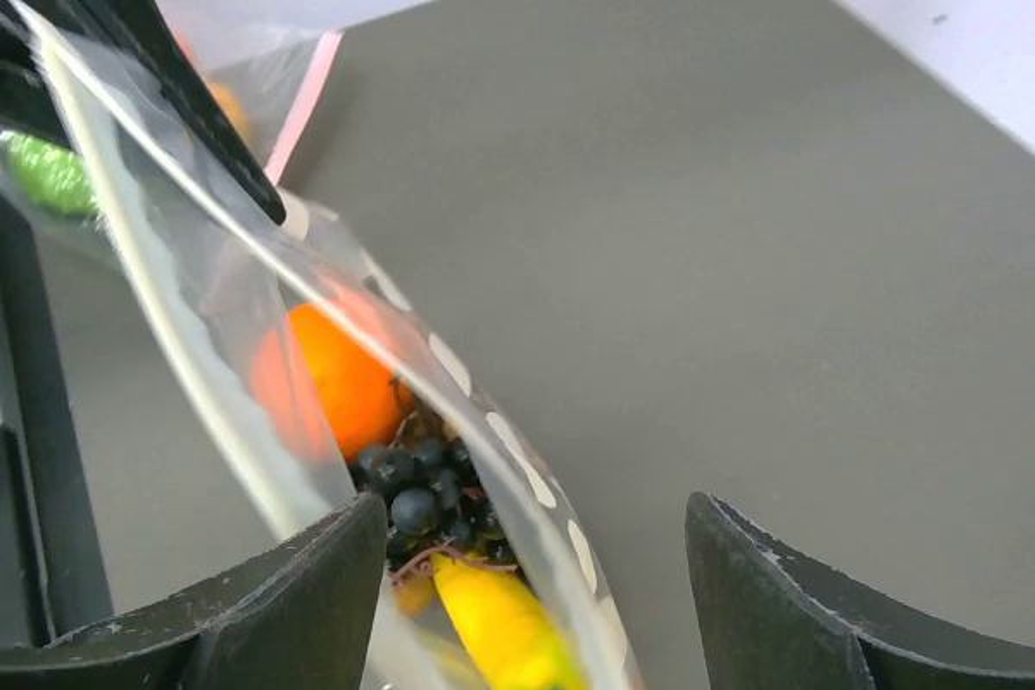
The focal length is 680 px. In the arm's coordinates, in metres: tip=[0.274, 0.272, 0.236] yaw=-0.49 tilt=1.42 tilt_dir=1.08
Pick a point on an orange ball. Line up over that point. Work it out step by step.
Orange ball: at (363, 406)
Where the gripper would land: (535, 640)
Error right in the picture ≈ -0.075 m
Error up in the picture ≈ 0.098 m
Picture right, in the arm's axes = (cos(yaw), sin(yaw)) = (cos(-0.49), sin(-0.49)) = (0.882, -0.471)
Picture up, in the arm's axes = (-sin(yaw), cos(yaw)) = (0.471, 0.882)
Move = error right * picture right + error up * picture up = -0.075 * (0.882, -0.471) + 0.098 * (0.471, 0.882) = (-0.020, 0.122) m
Goal = tip + move = (0.274, 0.272) + (-0.020, 0.122) = (0.254, 0.394) m
Distance to move = sqrt((-0.020)^2 + 0.122^2) = 0.124 m
Lined up before moving (within 0.02 m)? 0.124 >= 0.02, so no
